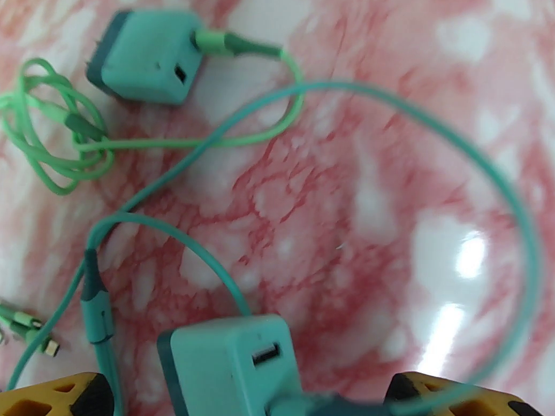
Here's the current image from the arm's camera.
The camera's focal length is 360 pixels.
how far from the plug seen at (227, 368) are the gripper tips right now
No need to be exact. 5 mm
